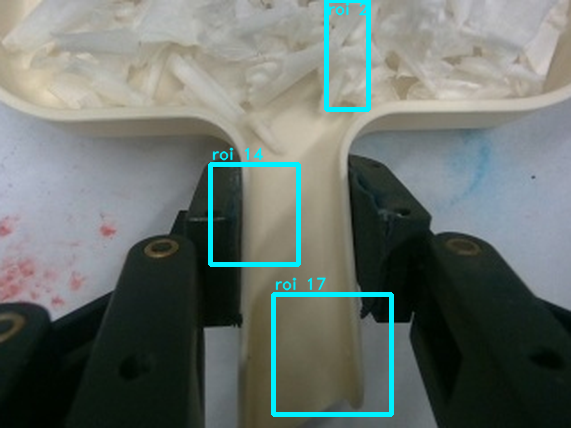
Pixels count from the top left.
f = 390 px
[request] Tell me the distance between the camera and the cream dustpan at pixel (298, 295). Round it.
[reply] 9cm.
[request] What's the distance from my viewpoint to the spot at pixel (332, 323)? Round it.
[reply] 9cm.
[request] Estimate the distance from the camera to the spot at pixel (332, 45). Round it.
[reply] 10cm.
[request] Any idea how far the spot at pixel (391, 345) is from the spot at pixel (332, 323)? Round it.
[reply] 3cm.
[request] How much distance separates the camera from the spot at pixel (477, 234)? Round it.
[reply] 12cm.
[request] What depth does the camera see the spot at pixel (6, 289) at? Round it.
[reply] 11cm.
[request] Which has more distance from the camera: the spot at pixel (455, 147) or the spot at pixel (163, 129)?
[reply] The spot at pixel (455, 147).
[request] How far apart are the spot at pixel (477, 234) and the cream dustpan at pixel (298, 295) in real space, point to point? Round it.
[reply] 6cm.
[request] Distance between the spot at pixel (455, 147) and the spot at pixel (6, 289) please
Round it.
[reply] 14cm.
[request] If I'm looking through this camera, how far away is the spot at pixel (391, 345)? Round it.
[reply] 11cm.
